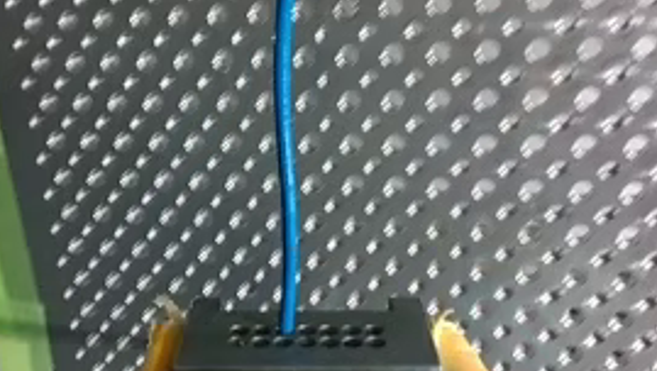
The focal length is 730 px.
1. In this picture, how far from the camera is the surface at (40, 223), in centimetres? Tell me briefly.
The surface at (40, 223) sits about 40.5 cm away.
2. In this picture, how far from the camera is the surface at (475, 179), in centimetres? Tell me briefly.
33.3 cm or so.
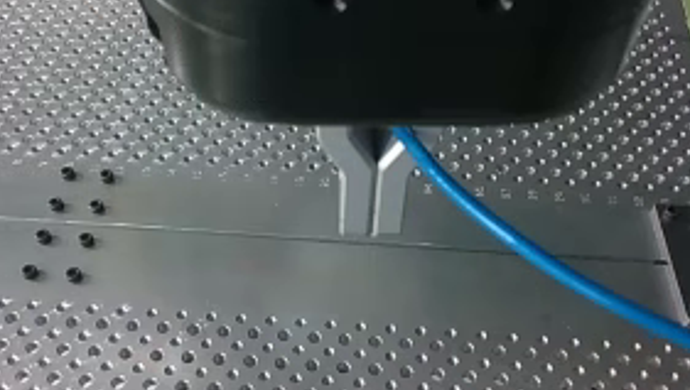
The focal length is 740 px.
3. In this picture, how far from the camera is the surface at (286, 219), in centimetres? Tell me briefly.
The surface at (286, 219) sits about 55.2 cm away.
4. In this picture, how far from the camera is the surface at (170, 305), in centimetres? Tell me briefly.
50.0 cm or so.
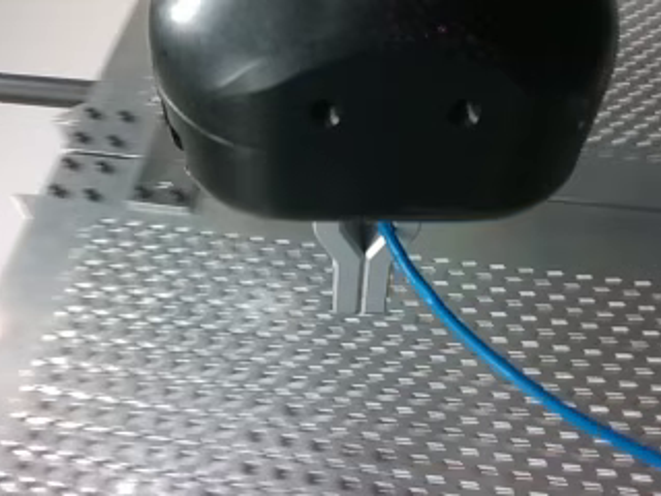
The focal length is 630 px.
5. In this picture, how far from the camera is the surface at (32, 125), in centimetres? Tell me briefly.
The surface at (32, 125) sits about 58.6 cm away.
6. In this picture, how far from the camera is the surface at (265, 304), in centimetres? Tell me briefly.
44.7 cm or so.
